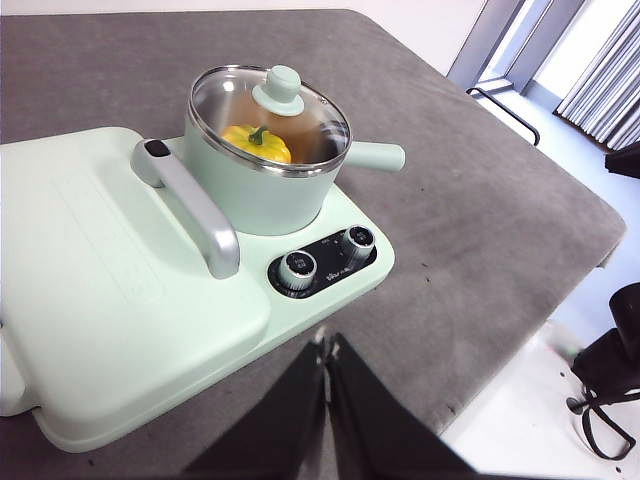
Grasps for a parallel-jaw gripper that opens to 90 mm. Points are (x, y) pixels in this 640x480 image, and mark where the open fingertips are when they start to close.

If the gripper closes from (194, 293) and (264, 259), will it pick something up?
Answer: No

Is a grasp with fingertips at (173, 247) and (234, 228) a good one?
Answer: Yes

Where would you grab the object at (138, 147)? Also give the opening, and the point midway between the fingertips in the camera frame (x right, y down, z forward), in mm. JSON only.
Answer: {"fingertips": [[133, 204], [232, 215]], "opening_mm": 79, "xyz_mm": [-120, -25, 380]}

